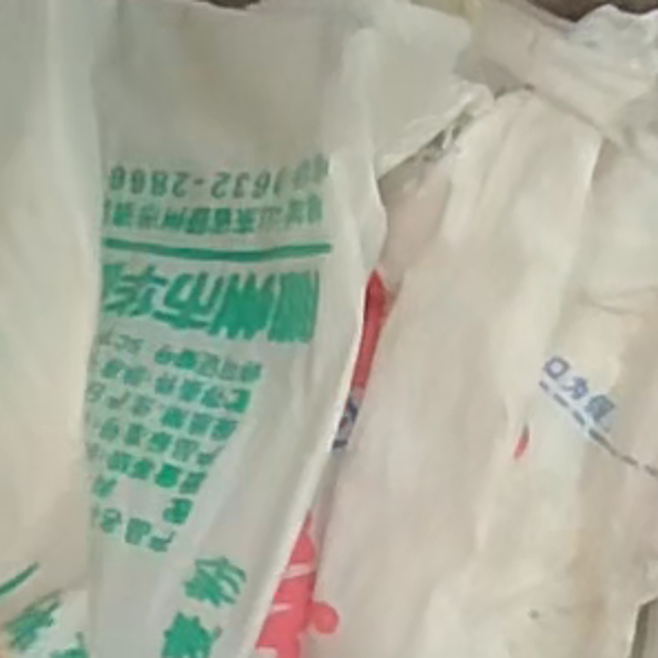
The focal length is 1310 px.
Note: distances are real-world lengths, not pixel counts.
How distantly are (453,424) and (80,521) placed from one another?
0.188 meters

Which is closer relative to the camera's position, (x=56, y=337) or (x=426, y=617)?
(x=56, y=337)

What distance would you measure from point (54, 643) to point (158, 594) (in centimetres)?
10.1

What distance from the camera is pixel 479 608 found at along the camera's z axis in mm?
563

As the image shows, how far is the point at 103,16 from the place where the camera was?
0.806 meters

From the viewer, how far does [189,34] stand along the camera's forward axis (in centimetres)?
76.8

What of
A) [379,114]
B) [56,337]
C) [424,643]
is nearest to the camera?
[56,337]

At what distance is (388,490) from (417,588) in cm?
5.3

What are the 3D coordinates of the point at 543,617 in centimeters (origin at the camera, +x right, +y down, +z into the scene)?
(9.6, 12.9, 57.9)

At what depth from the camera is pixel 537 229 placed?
0.609m

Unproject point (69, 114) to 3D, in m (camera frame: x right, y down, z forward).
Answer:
(-0.099, -0.081, 0.503)

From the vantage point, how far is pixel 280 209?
67.2cm

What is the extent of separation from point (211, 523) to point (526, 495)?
0.145 meters

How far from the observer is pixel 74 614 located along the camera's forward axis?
0.491m

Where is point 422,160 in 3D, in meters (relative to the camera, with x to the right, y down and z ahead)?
(0.047, -0.084, 0.663)

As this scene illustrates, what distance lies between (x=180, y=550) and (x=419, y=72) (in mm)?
273

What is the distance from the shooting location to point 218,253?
27.64 inches

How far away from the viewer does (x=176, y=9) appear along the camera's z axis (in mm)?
781

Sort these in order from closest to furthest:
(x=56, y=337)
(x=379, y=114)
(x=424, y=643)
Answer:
1. (x=56, y=337)
2. (x=424, y=643)
3. (x=379, y=114)

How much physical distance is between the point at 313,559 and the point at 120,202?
0.257m

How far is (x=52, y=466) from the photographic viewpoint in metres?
0.460

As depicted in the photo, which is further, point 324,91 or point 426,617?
point 324,91
